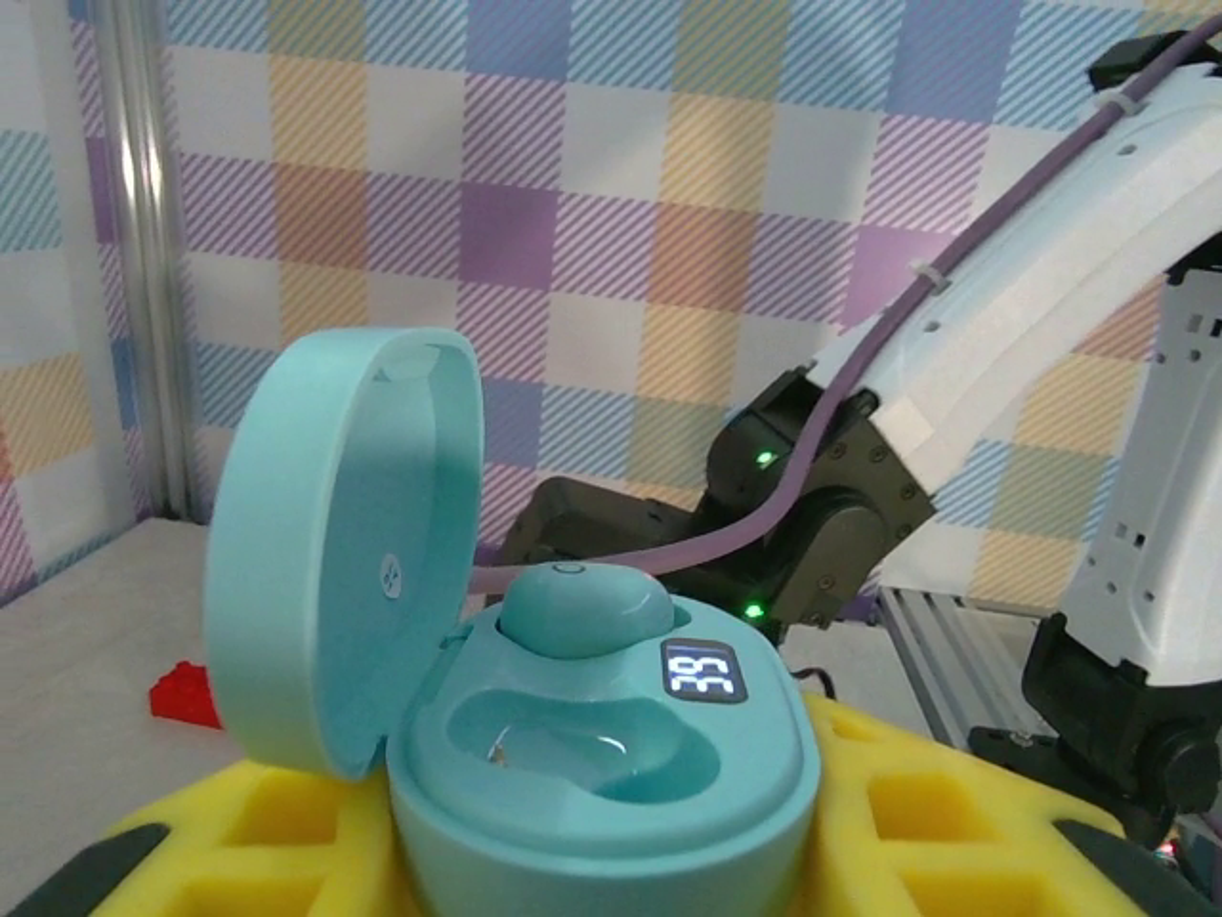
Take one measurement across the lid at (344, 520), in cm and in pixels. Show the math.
Real size ~ 3.5 cm
Edge pixels: (313, 770), (368, 330)
Size in pixels = sqrt((368 - 313)**2 + (770 - 330)**2) = 443 px
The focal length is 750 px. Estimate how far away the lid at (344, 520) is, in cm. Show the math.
Distance = focal length * real size / size in pixels = 750 * 3.5 / 443 = 5.9 cm
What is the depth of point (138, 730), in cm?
46.6
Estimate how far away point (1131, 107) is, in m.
0.284
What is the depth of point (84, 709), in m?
0.477
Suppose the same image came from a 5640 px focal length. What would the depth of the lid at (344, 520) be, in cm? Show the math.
Distance = focal length * real size / size in pixels = 5640 * 3.5 / 443 = 44.6 cm
